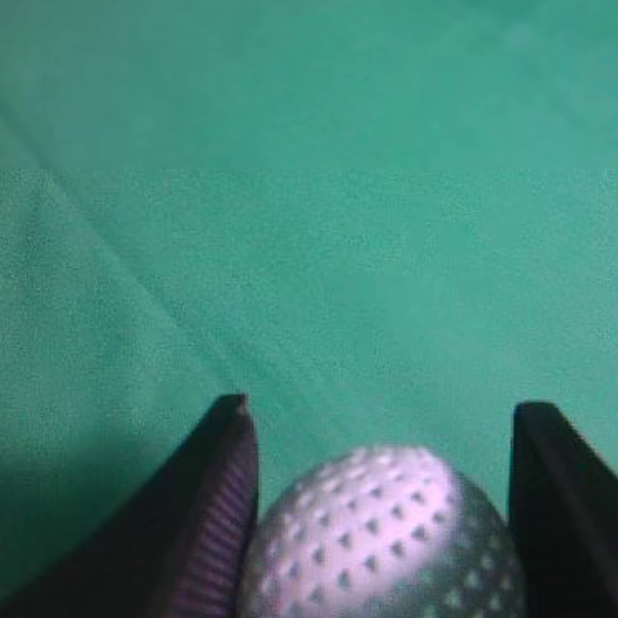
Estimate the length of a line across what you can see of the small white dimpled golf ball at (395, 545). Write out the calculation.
Physical span ~ 3.3 cm
Edges: (251, 545), (511, 545)
Apparent span = 511 - 251 = 260 px
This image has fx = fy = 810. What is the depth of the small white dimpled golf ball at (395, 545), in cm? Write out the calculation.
Depth = focal length * physical span / apparent span = 810 * 3.3 / 260 = 10.3 cm
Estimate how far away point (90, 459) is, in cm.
27.5
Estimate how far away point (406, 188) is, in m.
0.310
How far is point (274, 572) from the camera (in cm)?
9.9
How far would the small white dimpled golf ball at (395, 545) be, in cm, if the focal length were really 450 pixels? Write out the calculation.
Depth = focal length * physical span / apparent span = 450 * 3.3 / 260 = 5.7 cm
